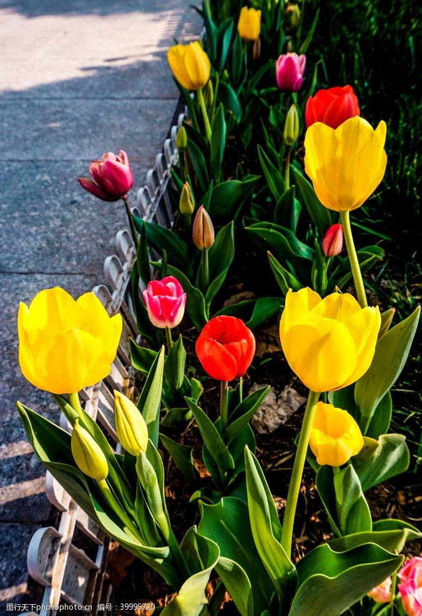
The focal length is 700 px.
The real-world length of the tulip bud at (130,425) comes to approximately 5.0 centimetres.
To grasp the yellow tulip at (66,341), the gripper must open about 7.2 centimetres.
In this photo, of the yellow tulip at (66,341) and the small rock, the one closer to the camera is the yellow tulip.
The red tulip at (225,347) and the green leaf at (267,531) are 16.0 centimetres apart.
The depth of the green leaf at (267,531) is 53.4 centimetres.
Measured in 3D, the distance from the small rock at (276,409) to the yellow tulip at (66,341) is 47.8 centimetres.
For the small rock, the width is 6.4 centimetres.
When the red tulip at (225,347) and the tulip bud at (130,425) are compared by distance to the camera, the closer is the tulip bud.
